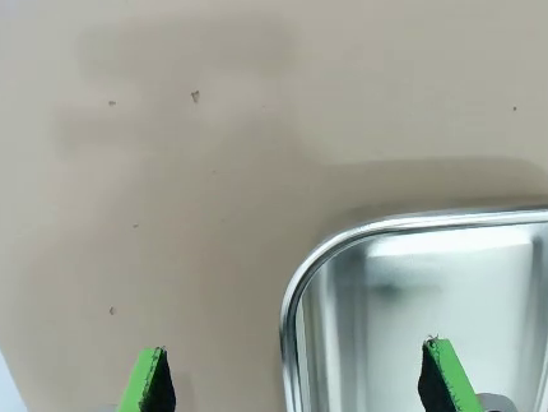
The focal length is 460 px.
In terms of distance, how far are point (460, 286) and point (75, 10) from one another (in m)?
0.188

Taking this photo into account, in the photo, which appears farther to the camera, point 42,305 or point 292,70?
point 42,305

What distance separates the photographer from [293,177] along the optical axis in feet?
0.553

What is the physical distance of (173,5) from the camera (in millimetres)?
157

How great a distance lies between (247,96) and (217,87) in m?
0.012

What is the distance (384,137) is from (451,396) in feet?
0.308

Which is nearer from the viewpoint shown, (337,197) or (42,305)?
(337,197)

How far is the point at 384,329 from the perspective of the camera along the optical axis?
0.180m

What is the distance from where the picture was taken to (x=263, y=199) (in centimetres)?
17.1

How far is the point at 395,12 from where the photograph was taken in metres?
0.152

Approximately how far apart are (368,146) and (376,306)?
6.4 cm

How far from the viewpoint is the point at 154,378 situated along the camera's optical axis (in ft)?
0.399

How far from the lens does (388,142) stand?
0.163 meters

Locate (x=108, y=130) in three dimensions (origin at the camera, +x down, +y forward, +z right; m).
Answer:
(-0.029, 0.169, -0.064)

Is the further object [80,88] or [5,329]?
[5,329]

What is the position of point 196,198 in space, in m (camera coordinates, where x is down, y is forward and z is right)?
(-0.003, 0.173, -0.029)

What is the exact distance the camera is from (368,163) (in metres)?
0.165

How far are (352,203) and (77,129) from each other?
11.1 cm

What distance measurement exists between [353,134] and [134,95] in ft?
0.271

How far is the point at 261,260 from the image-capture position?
177 mm

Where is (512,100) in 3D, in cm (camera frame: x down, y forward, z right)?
(-4.1, 15.5, 8.9)
